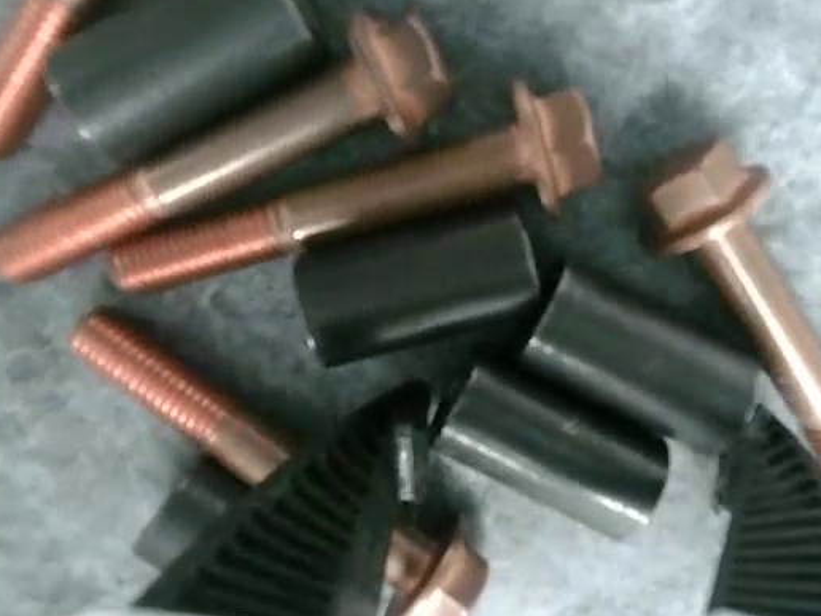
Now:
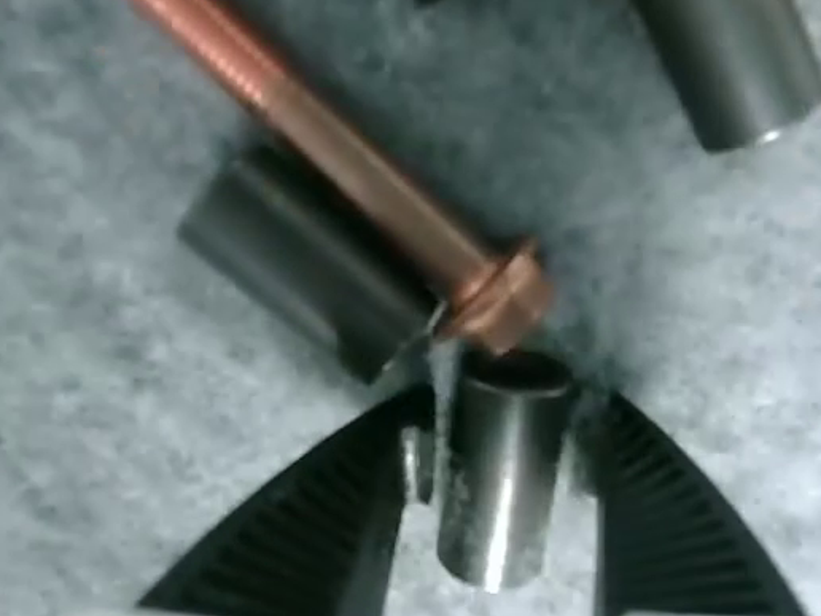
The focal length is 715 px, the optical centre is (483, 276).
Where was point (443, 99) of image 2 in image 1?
[365, 389]
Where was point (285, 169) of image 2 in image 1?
[226, 480]
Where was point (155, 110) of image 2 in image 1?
[113, 431]
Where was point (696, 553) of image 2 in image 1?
on the gripper
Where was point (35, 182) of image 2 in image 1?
[15, 503]
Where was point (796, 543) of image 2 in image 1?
out of view
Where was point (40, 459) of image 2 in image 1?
out of view
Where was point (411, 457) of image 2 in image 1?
on the gripper
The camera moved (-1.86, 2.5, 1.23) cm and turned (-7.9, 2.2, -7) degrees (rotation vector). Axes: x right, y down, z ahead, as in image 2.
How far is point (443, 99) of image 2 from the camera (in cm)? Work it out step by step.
Same point in image 1: (365, 389)
Lens distortion: small
With the camera's turn undone = (365, 389) rotated by (7.9, -2.2, 7) degrees = (331, 273)
Shift in y = 273 - 99 = 174 px
Pixels from centre = 273 - 276 = -3 px
Depth = (focal length * move down - pixels from centre * move ahead) / shift = (715 * 2.5 - (-3) * 1.23) / 174 = (1787.5 - (-3.69)) / 174 = 1791.19 / 174 = 10.3 cm
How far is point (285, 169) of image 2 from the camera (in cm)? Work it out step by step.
Same point in image 1: (226, 480)
Lens distortion: small
With the camera's turn undone = (226, 480) rotated by (7.9, -2.2, 7) degrees = (185, 346)
Shift in y = 346 - 169 = 177 px
Pixels from centre = 346 - 276 = 70 px
Depth = (focal length * move down - pixels from centre * move ahead) / shift = (715 * 2.5 - 70 * 1.23) / 177 = (1787.5 - 86.1) / 177 = 1701.4 / 177 = 9.6 cm
